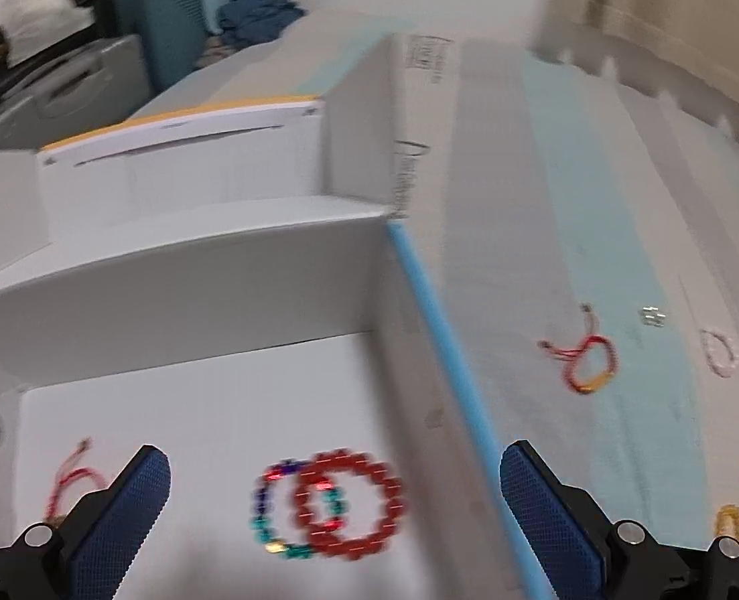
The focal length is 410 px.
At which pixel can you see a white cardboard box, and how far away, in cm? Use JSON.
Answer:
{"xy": [204, 313], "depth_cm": 27.0}

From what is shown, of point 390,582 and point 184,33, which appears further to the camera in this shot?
point 184,33

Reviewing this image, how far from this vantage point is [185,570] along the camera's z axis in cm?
20.5

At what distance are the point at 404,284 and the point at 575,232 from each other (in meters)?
0.346

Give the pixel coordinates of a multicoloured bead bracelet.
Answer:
(264, 522)

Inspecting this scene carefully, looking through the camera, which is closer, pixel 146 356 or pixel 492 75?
pixel 146 356

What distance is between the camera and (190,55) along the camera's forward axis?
828 mm

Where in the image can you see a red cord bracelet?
(72,487)

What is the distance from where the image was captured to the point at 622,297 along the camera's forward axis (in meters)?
0.405

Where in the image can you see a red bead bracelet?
[344, 503]

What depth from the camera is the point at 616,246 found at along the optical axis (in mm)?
471

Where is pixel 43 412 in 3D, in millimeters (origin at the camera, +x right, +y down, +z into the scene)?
(-272, 89, 257)

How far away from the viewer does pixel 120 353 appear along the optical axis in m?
0.273

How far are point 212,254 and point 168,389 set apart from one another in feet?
0.415

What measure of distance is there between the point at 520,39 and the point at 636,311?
977mm

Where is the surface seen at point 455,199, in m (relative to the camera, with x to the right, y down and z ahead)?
(0.106, -0.124, 0.488)

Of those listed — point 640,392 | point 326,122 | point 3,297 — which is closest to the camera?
point 3,297

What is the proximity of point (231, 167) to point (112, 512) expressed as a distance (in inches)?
16.39

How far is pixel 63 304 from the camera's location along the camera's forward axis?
0.722ft

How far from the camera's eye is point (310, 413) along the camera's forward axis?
28.8 centimetres

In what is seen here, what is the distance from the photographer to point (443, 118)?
25.95 inches
